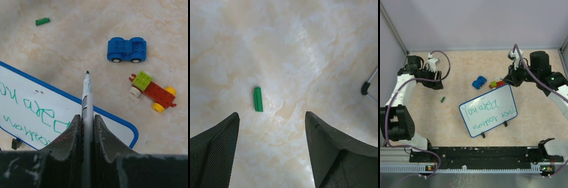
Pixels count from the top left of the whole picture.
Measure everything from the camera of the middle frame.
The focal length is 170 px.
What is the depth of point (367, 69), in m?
0.32
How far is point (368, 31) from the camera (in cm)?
30.4
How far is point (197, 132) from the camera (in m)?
0.27
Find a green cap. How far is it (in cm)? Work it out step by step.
Pixel: (258, 99)
Edges: (256, 87), (259, 111)
Apparent size = sqrt((259 - 256)**2 + (111 - 87)**2) = 24 px
True size ~ 4.0 cm
Distance from the camera = focal length * true size / apparent size = 170 * 4.0 / 24 = 28.3 cm
